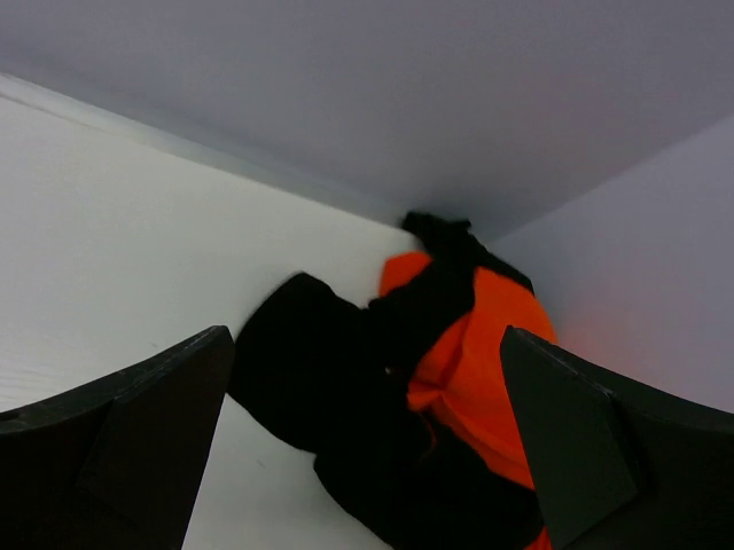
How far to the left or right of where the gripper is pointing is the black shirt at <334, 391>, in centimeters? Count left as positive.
2.4
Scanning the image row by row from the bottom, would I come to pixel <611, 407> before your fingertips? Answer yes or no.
yes
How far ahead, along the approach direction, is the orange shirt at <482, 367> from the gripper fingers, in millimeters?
102
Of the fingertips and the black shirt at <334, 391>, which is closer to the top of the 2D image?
the fingertips
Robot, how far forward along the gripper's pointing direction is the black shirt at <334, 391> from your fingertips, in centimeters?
8.9
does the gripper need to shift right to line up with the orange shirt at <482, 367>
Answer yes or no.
yes
